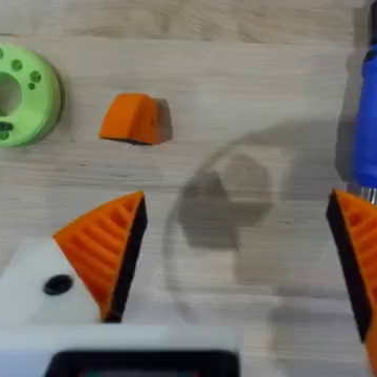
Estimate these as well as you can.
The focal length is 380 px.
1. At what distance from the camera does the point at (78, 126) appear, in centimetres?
It's roughly 36.1 centimetres from the lens.
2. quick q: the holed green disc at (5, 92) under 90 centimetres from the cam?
yes
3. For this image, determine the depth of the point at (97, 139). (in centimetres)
Depth: 36.0 centimetres.
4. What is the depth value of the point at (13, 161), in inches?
Around 14.7 inches.
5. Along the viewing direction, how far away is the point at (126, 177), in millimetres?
358 millimetres, roughly.
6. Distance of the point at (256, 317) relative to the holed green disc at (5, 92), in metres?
Close to 0.306 metres.
